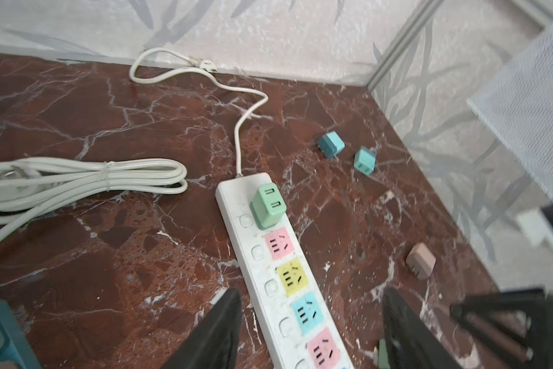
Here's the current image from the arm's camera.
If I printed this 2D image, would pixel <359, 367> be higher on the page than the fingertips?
No.

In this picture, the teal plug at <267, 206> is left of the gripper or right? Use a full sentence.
Measured against the claw, the teal plug at <267, 206> lies left.

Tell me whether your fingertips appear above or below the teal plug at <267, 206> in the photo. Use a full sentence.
The fingertips appear below the teal plug at <267, 206> in the photo.

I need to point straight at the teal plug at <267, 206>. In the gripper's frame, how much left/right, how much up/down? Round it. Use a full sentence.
To line the gripper up with the teal plug at <267, 206> in its own frame, it should move 2 inches left and 3 inches down.

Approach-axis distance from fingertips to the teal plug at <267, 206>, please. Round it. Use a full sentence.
The along-axis distance from the fingertips to the teal plug at <267, 206> works out to 7 inches.

